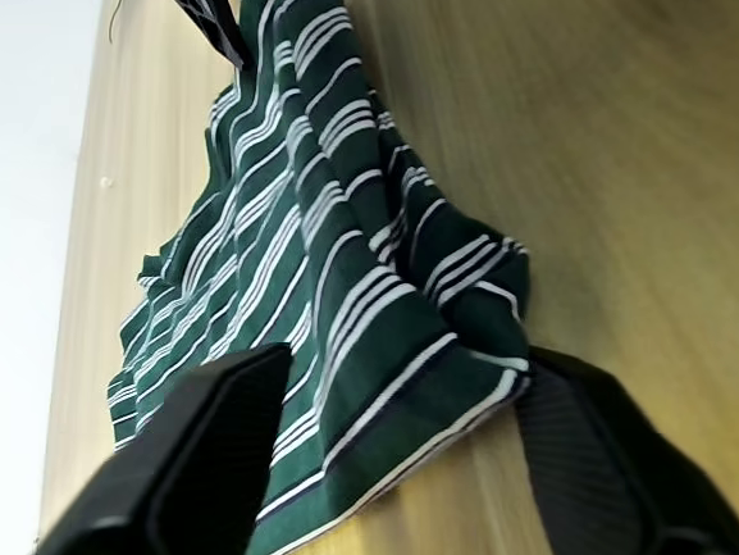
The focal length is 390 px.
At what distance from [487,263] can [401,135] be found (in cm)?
6.7

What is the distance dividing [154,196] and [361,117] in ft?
0.896

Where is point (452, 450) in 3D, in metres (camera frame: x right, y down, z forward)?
(0.023, 0.047, 0.100)

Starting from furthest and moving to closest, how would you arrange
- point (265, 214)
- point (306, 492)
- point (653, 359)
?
point (265, 214)
point (306, 492)
point (653, 359)

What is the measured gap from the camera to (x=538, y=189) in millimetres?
101

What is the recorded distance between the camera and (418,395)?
0.293ft

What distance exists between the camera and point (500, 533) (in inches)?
3.46

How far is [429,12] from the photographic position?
14.9 cm

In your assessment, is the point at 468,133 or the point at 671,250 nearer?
the point at 671,250

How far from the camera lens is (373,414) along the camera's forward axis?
0.097m

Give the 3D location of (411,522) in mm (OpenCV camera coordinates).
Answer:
(12, 70, 104)

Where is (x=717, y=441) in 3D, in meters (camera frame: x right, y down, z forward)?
(0.064, 0.030, 0.066)

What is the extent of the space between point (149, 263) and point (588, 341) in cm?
30.4

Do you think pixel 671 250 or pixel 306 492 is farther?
pixel 306 492

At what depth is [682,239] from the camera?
0.257ft

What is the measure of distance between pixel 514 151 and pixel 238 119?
17.5cm

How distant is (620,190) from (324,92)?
109mm

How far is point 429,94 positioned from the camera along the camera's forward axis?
0.138 m

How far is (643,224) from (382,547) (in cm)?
11.1

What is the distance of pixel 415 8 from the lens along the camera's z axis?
0.155 m

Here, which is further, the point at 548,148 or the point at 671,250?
the point at 548,148

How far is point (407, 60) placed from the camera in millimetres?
150

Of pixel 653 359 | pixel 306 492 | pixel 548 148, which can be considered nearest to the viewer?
pixel 653 359
